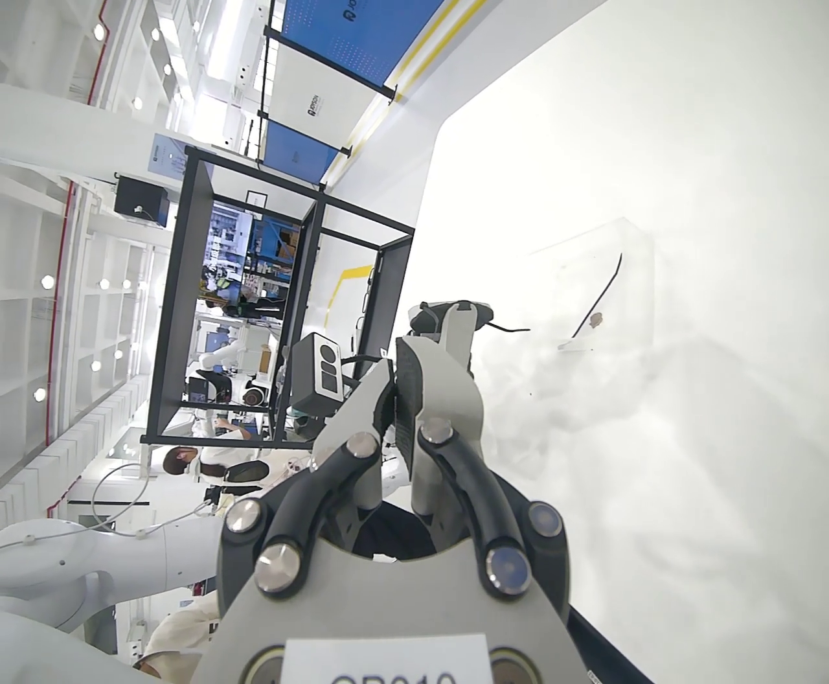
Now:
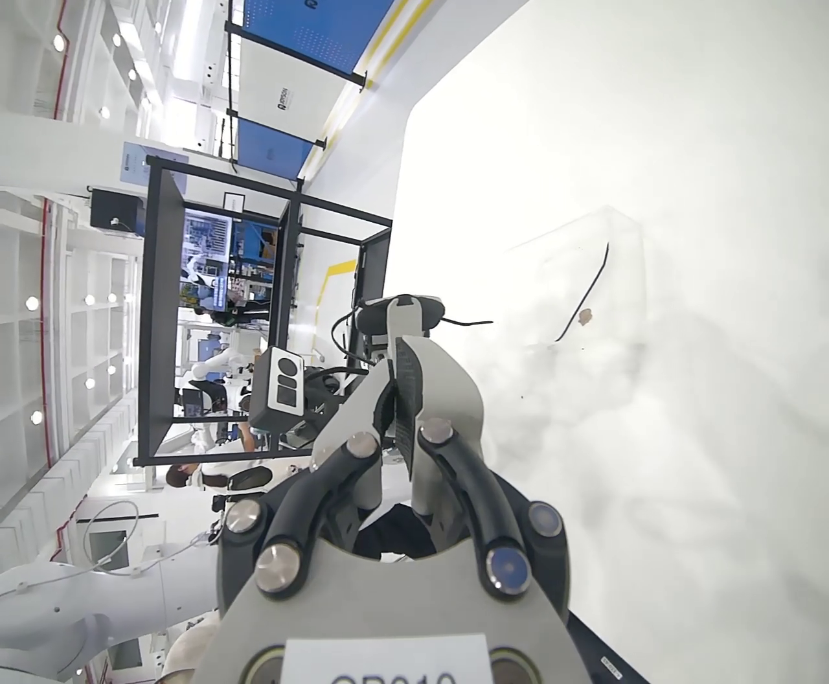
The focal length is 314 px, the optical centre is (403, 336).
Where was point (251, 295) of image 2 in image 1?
[263, 293]
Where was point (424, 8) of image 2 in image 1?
[457, 29]
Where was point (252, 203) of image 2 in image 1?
[274, 203]
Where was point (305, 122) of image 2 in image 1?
[332, 129]
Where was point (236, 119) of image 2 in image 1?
[265, 121]
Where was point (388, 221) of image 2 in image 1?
[410, 229]
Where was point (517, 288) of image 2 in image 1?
[533, 295]
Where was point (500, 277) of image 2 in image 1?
[517, 284]
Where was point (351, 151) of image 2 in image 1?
[374, 160]
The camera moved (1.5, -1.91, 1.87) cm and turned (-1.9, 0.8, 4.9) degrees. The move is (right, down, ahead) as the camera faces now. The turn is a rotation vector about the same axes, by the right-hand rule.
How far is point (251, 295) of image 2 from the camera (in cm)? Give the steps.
Match in image 1: (263, 293)
Lens distortion: small
Corrected for the turn = (263, 293) rotated by (1.9, -0.8, -4.9) degrees = (253, 295)
Parallax in x = 253 − 251 = 2 px, too small to triangulate
Depth ≈ 376.5 cm
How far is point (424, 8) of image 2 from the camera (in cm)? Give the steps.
Match in image 1: (457, 29)
Lens distortion: too large to triangulate
Depth ≈ 190.4 cm
